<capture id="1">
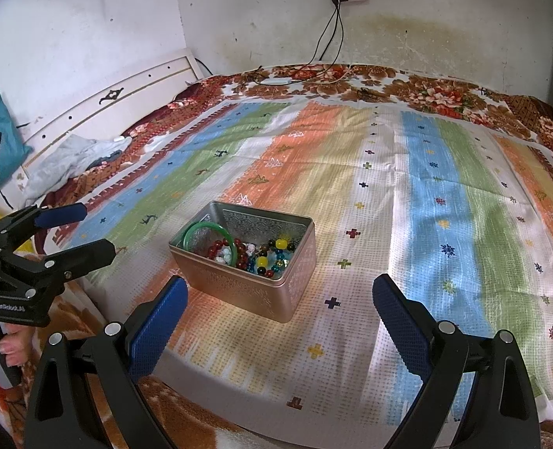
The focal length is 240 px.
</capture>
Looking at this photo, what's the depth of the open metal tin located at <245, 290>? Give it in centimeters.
21.6 centimeters.
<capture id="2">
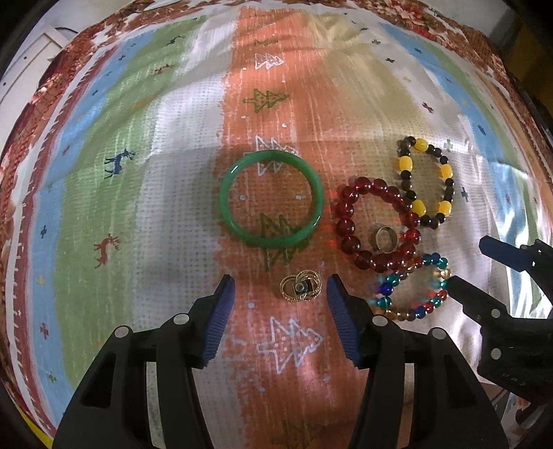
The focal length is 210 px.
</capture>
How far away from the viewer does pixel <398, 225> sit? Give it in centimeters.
14.3 centimeters.
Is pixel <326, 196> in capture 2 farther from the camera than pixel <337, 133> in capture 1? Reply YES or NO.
NO.
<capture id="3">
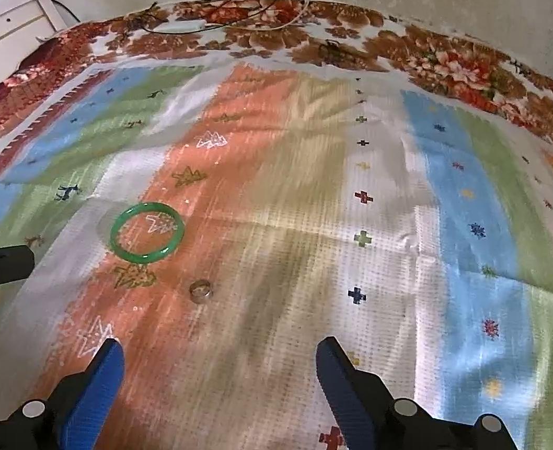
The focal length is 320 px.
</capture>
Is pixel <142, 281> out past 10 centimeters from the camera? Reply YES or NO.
YES.
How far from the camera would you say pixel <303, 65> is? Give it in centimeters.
58.2 centimeters.
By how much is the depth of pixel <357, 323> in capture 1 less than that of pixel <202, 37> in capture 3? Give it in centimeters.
48.7 centimeters.
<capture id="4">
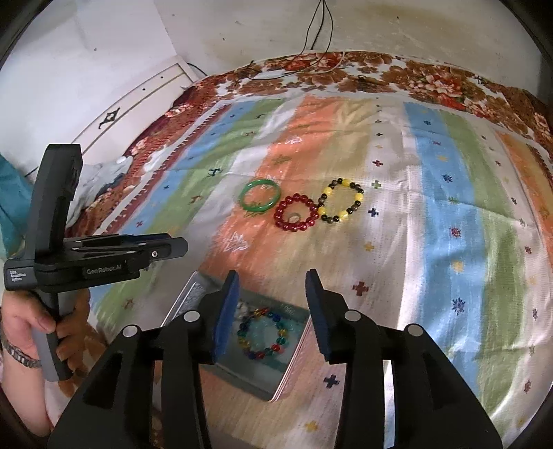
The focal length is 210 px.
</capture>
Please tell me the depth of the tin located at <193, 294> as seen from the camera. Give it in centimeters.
22.1 centimeters.
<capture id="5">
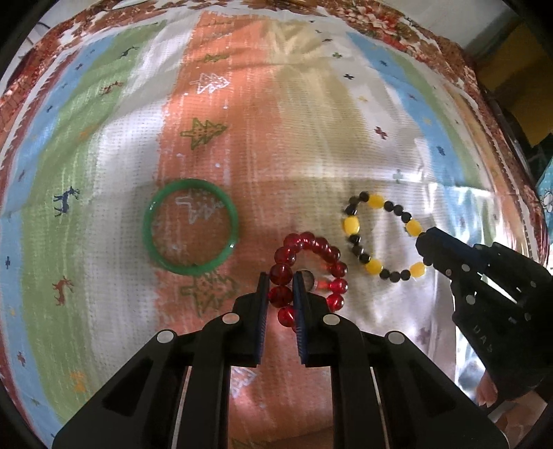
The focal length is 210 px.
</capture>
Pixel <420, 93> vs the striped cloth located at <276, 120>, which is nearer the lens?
The striped cloth located at <276, 120>.
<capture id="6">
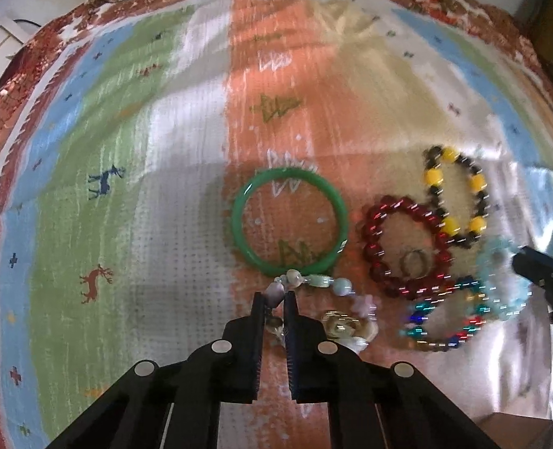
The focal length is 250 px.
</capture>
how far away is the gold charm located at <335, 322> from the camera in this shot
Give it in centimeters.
12.7 centimeters.
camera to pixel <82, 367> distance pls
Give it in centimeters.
10.8 centimeters.
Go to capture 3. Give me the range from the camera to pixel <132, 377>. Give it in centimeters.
19.5 centimeters.
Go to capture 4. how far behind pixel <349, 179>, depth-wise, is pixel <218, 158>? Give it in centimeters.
14.6 centimeters.
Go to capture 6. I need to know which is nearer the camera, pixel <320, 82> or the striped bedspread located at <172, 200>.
The striped bedspread located at <172, 200>.
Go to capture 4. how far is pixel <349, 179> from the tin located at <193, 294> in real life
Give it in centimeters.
28.9 centimeters.
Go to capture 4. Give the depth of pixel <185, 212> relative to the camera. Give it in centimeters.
39.3 centimeters.
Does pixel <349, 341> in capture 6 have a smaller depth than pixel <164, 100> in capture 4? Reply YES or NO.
YES.
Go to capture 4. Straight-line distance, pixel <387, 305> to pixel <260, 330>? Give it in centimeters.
14.9 centimeters.
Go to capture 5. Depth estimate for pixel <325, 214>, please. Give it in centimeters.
16.9 centimeters.
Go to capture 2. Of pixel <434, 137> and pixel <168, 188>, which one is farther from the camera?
Pixel <434, 137>.
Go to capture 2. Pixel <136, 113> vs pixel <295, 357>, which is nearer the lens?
Pixel <295, 357>.
